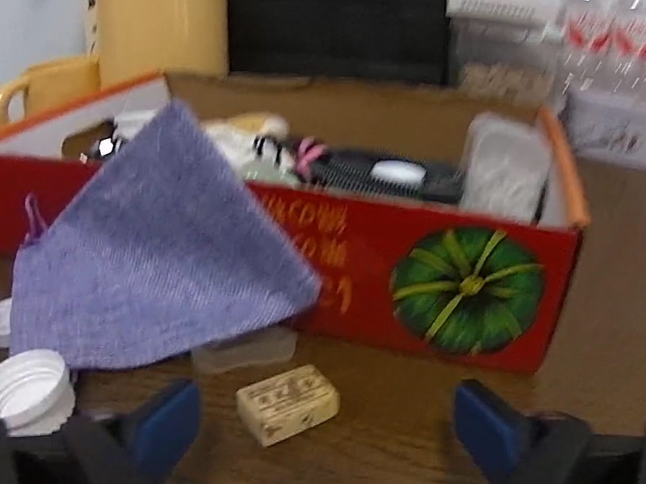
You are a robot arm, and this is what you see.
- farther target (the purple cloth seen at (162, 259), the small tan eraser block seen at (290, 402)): purple cloth
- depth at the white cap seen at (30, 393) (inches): 7
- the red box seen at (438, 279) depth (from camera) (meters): 0.20
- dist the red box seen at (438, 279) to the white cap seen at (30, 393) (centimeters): 16
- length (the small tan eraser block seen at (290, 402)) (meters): 0.03
